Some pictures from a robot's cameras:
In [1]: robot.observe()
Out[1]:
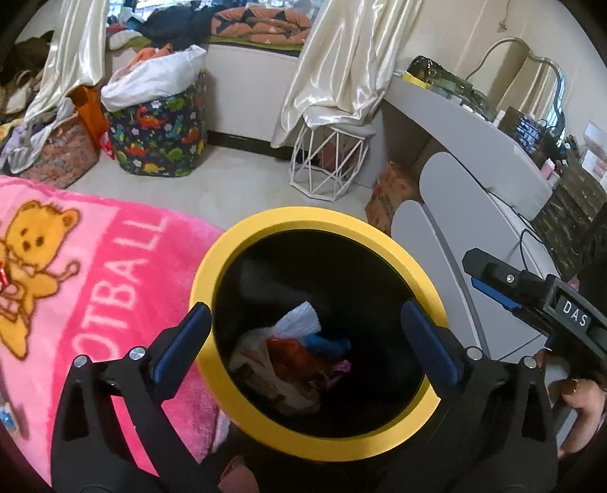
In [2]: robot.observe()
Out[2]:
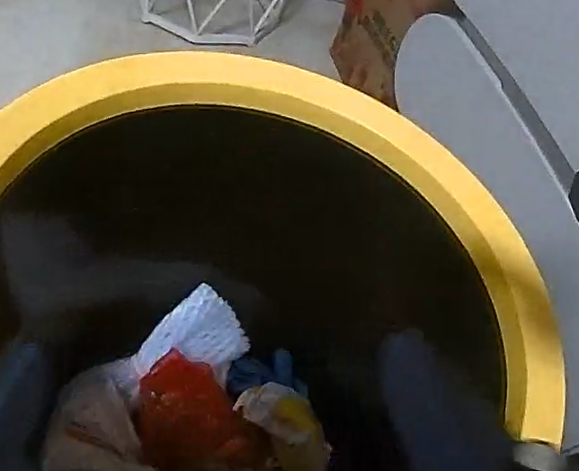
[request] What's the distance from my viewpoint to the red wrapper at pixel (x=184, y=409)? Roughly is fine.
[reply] 36 cm from the camera.
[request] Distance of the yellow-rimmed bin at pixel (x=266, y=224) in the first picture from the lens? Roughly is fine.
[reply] It's about 25 cm away.
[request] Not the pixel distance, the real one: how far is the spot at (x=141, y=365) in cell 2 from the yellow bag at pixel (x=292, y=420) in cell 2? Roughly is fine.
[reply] That's roughly 11 cm.
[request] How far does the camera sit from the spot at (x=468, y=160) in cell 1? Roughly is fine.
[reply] Depth: 47 cm.
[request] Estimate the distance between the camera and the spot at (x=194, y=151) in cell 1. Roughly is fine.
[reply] Depth: 101 cm.
